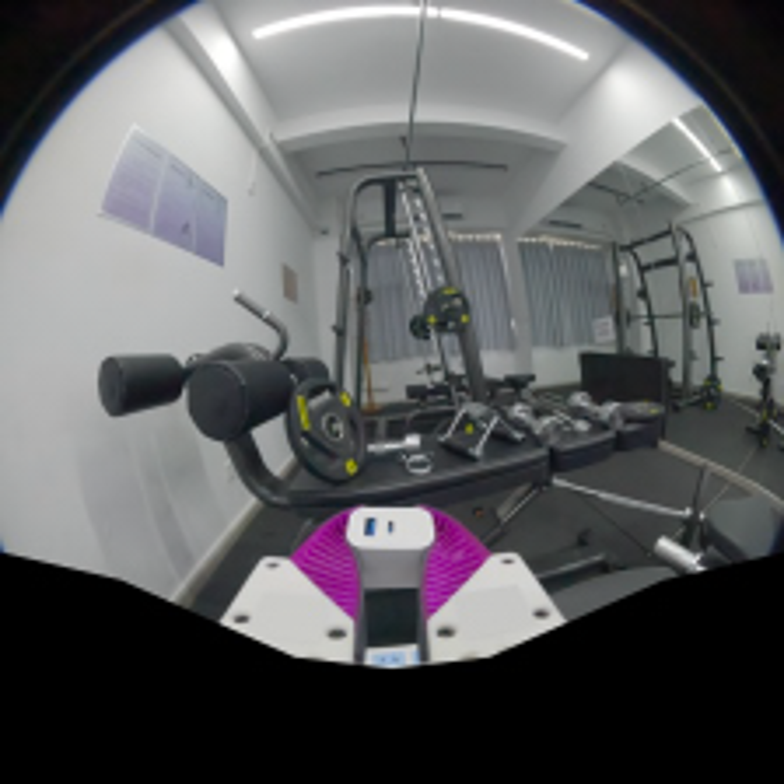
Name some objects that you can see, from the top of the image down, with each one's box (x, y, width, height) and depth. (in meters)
1. gray curtain: [368, 238, 146, 126], 4.208 m
2. gray curtain: [518, 242, 94, 104], 4.213 m
3. black weight plate: [424, 287, 45, 45], 1.917 m
4. black weight plate: [410, 315, 20, 25], 3.341 m
5. wall poster: [592, 315, 24, 28], 2.294 m
6. black weight plate: [287, 378, 81, 105], 0.710 m
7. black weight plate: [620, 402, 45, 22], 0.736 m
8. black weight bench: [616, 420, 46, 32], 0.675 m
9. black weight bench: [550, 430, 66, 42], 0.688 m
10. black weight bench: [224, 434, 326, 84], 0.652 m

